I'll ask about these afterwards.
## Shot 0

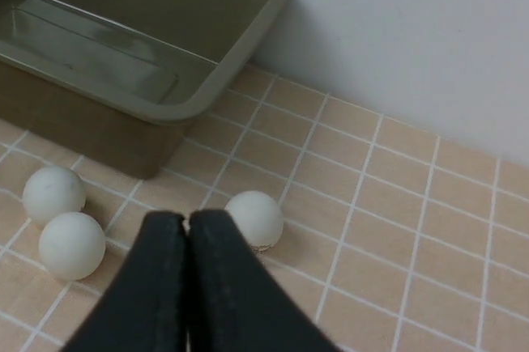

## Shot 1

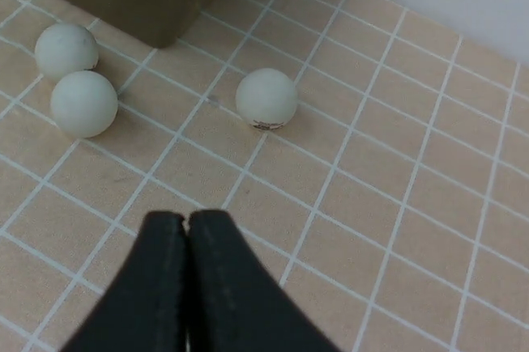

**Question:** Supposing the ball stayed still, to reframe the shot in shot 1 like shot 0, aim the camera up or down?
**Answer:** up

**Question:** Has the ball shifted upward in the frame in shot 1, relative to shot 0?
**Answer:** yes

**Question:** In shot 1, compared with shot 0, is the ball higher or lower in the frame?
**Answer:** higher

